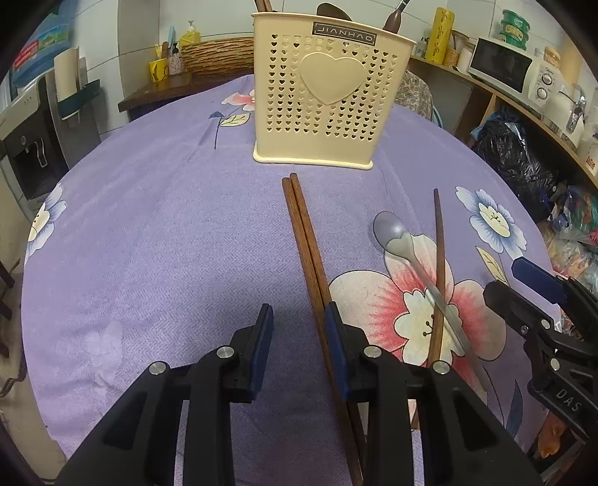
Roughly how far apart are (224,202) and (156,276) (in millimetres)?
83

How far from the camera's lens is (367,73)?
148 millimetres

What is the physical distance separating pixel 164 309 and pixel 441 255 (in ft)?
0.711

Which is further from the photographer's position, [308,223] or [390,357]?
[308,223]

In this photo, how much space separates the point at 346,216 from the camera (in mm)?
188

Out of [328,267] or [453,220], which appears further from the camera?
[453,220]

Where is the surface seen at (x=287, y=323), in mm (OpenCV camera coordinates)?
(-7, 42, 129)

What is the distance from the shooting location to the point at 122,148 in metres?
0.235

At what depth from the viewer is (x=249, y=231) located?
0.167m

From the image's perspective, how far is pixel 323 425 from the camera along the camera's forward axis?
9.4cm

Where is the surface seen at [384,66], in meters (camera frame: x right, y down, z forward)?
(0.074, -0.160, 0.141)

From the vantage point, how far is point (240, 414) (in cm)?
9.4

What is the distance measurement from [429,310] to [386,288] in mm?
37

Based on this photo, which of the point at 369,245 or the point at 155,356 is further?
the point at 369,245

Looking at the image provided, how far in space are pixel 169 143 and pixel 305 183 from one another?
0.191 meters

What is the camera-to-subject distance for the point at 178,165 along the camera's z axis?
211 mm

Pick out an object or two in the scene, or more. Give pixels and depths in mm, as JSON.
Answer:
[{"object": "single chopstick", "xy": [438, 254], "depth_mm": 173}, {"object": "silver spoon", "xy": [404, 246], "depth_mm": 171}, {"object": "cream utensil holder", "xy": [321, 93], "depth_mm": 167}, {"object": "wooden side table", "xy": [168, 89], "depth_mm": 503}]

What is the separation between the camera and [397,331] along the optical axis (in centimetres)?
13.1
